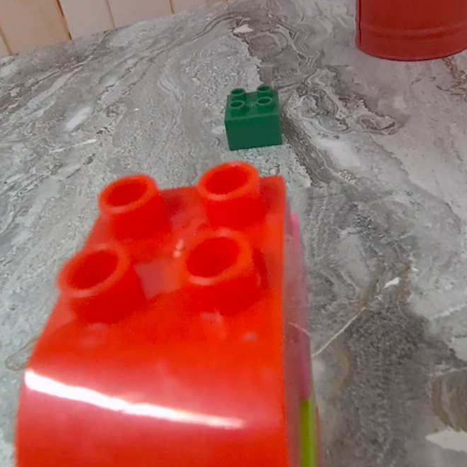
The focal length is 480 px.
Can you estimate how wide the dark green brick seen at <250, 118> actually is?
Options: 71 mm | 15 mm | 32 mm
32 mm
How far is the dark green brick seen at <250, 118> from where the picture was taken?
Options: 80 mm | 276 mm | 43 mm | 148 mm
276 mm
